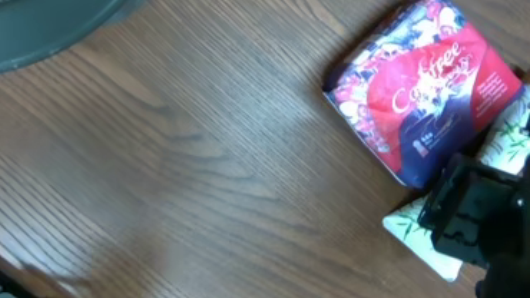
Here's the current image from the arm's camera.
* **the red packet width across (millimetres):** 134
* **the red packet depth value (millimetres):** 376
